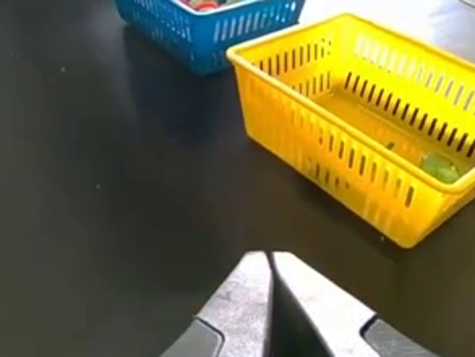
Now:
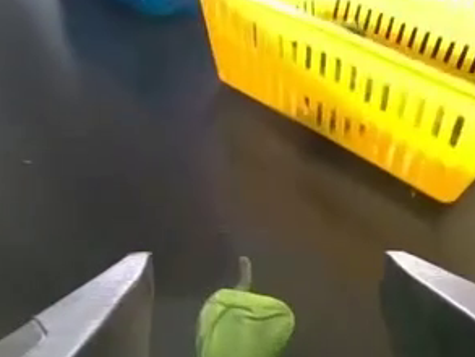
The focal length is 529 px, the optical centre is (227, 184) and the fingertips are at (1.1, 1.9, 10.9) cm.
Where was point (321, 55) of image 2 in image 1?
[320, 130]
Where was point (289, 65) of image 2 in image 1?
[297, 133]
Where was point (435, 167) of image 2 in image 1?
[396, 221]
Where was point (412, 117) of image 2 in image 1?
[380, 183]
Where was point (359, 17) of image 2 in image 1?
[365, 89]
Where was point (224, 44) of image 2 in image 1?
[251, 110]
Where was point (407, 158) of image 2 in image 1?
[378, 211]
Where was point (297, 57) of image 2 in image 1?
[303, 128]
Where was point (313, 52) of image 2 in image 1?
[314, 127]
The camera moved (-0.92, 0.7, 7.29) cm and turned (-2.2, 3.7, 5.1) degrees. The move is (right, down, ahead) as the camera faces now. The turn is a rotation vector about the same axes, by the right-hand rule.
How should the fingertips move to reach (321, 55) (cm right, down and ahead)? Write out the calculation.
Match in image 1: (320, 130)
Lens distortion: small
Corrected for the turn = (320, 130) rotated by (2.2, -3.7, -5.1) degrees = (280, 103)
Disparity in y = 103 - 55 = 48 px
Pixels from centre = 103 - 184 = -81 px
Depth = (focal length * move down - pixels from centre * move ahead) / disparity = (529 * 0.7 - (-81) * 7.29) / 48 = (370.3 - (-590.49)) / 48 = 960.79 / 48 = 20.0 cm
Right of the camera = (x - centre x) * depth / focal length = (321 - 227) * 20.0 / 529 = 3.6 cm
Down from the camera = (y - centre y) * depth / focal length = (55 - 184) * 20.0 / 529 = -4.9 cm
From the fingertips = (right, down, depth) - fingertips = (3.6, -4.9, 20.0) - (1.1, 1.9, 10.9) = (2.5, -6.8, 9.1) cm
Is that point where the fingertips would close? no
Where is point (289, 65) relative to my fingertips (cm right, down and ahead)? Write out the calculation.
Match in image 1: (297, 133)
Lens distortion: small
Corrected for the turn = (297, 133) rotated by (2.2, -3.7, -5.1) degrees = (257, 108)
Disparity in y = 108 - 65 = 43 px
Pixels from centre = 108 - 184 = -76 px
Depth = (focal length * move down - pixels from centre * move ahead) / disparity = (529 * 0.7 - (-76) * 7.29) / 43 = (370.3 - (-554.04)) / 43 = 924.34 / 43 = 21.5 cm
Right of the camera = (x - centre x) * depth / focal length = (289 - 227) * 21.5 / 529 = 2.5 cm
Down from the camera = (y - centre y) * depth / focal length = (65 - 184) * 21.5 / 529 = -4.8 cm
From the fingertips = (right, down, depth) - fingertips = (2.5, -4.8, 21.5) - (1.1, 1.9, 10.9) = (1.4, -6.7, 10.6) cm
Is that point where the fingertips would close? no
